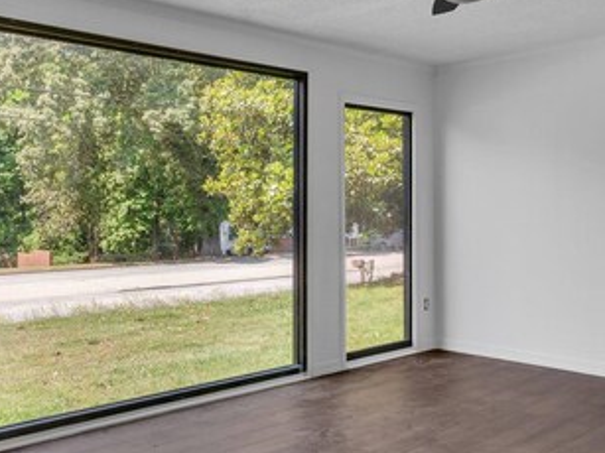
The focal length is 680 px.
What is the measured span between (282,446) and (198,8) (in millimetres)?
2869

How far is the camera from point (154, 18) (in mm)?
4421

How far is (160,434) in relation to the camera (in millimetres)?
3981

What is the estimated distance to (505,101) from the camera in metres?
6.10

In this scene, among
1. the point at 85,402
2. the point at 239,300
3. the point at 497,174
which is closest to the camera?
the point at 85,402

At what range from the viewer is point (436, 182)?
21.5 ft

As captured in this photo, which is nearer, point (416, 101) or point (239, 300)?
point (239, 300)

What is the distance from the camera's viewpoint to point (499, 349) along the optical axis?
20.1ft

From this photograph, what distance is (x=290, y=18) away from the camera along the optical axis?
481 cm

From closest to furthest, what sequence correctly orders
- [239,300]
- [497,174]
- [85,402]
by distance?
[85,402] < [239,300] < [497,174]

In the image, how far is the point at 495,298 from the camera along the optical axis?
20.2 feet

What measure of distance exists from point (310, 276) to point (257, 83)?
1.56 m

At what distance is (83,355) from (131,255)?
71cm

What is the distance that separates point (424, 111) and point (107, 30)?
3284 mm

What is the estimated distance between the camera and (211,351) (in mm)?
4908

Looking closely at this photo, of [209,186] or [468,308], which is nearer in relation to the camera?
[209,186]

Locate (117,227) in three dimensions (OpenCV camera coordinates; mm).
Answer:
(-1208, 8, 4356)

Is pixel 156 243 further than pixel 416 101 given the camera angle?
No

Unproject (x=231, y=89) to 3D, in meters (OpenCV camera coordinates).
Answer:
(-0.53, -1.01, 5.03)

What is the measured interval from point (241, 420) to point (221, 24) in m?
2.72

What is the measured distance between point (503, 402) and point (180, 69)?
3212 millimetres

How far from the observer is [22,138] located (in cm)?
391

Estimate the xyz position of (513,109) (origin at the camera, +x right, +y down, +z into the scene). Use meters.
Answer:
(1.83, -1.02, 6.05)
